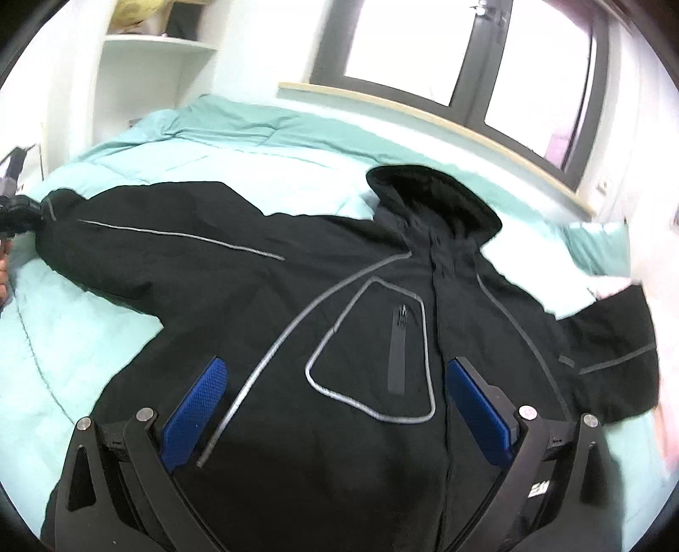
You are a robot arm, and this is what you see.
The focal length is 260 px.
Out of the spot at pixel (231, 351) and the spot at pixel (234, 405), closest to the camera is the spot at pixel (234, 405).
Out of the spot at pixel (383, 240) and the spot at pixel (332, 457), closest to the camera is the spot at pixel (332, 457).
Out of the spot at pixel (142, 141) and the spot at pixel (383, 458), closest to the camera is the spot at pixel (383, 458).
The straight-line distance between the spot at pixel (332, 457) and the spot at pixel (231, 351) is 10.3 cm.
A straight line from the spot at pixel (236, 114) to the spot at pixel (383, 240) would be 78.2 cm long.
